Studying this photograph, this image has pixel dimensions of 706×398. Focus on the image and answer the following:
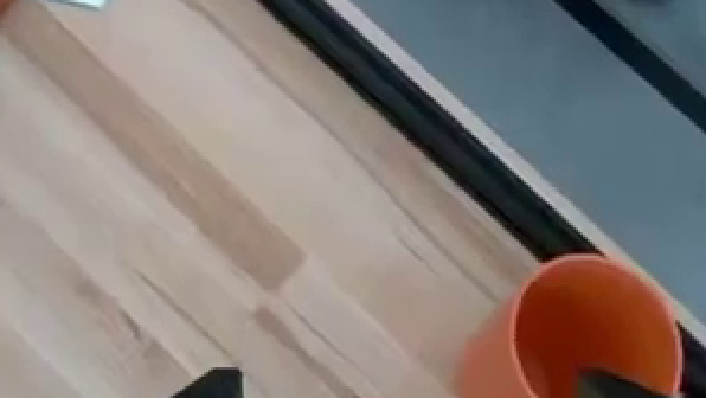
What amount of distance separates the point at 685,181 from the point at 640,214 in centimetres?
13.4

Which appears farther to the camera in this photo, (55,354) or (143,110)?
(143,110)

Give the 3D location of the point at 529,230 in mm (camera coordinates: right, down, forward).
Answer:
(99, 19, 436)

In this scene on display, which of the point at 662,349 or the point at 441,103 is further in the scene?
the point at 441,103

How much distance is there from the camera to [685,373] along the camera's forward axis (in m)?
0.421

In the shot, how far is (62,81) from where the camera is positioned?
423 millimetres

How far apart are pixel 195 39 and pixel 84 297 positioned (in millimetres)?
164

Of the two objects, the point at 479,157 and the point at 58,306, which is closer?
the point at 58,306

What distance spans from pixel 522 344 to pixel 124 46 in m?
0.275

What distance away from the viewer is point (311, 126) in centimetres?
44.6

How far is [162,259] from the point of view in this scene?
39.5 cm

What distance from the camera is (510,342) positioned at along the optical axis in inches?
12.00

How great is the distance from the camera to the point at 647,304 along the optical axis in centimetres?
33.0

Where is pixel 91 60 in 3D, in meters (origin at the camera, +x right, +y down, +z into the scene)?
(-0.144, -0.075, 0.432)

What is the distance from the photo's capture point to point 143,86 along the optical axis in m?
0.432

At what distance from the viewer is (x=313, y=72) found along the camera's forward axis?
1.512 feet

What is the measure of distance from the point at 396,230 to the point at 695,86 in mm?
1403

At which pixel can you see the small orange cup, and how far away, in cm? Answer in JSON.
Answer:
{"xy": [569, 347], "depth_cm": 38.4}
